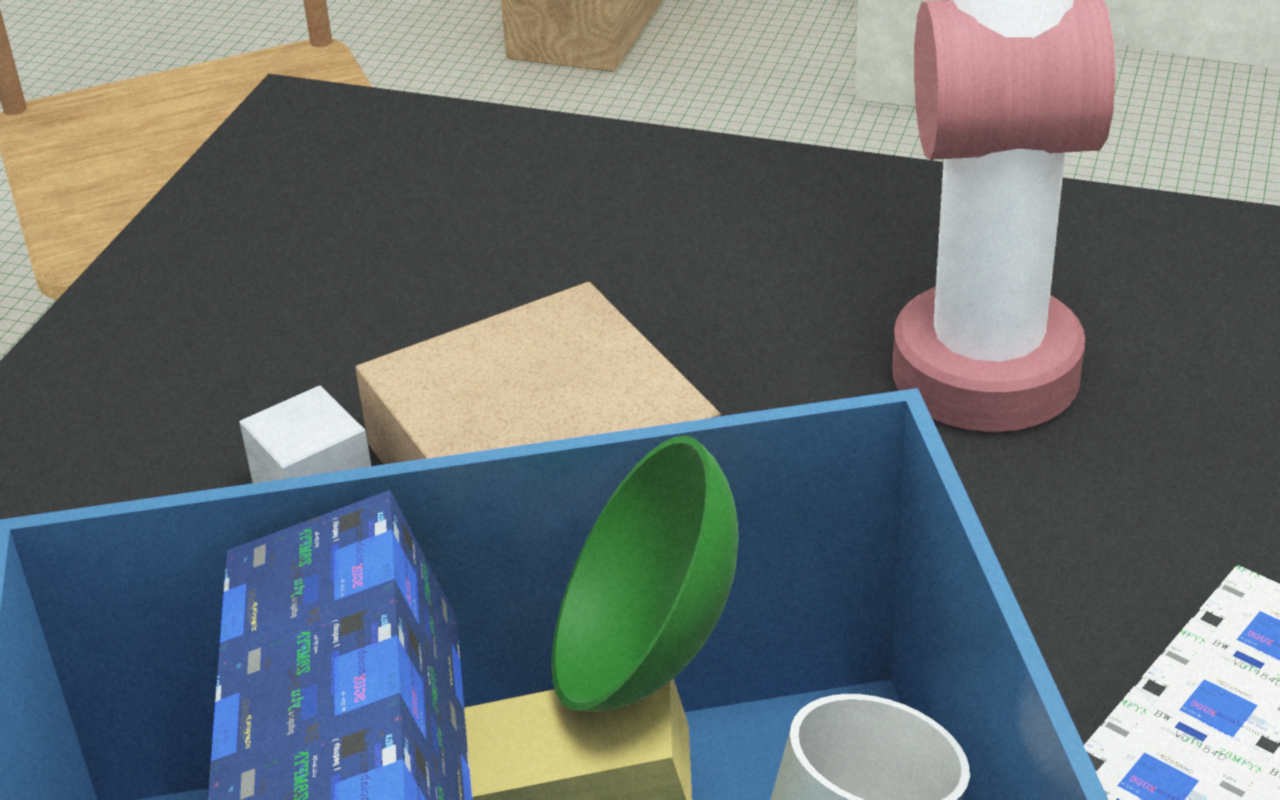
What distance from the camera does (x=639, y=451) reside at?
81.3 centimetres

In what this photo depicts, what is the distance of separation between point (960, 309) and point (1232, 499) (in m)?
0.171

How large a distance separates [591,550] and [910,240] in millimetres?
478

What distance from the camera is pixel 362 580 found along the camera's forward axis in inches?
29.24

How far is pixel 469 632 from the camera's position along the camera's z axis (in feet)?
2.821

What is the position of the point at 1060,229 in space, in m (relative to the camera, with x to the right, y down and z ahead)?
(0.259, -0.105, 1.217)

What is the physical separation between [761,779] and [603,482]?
16.4 cm

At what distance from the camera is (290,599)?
2.456 ft

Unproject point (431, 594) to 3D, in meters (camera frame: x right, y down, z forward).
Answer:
(-0.084, 0.078, 0.792)

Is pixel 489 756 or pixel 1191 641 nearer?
pixel 489 756

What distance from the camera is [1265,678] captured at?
89.4 cm

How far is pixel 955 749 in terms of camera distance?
754mm

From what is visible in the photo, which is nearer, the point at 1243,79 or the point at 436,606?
the point at 436,606

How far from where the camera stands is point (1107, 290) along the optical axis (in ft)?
3.823

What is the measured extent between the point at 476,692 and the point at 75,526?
19.7 centimetres

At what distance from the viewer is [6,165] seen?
228.3 cm

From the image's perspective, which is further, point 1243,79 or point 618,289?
point 1243,79
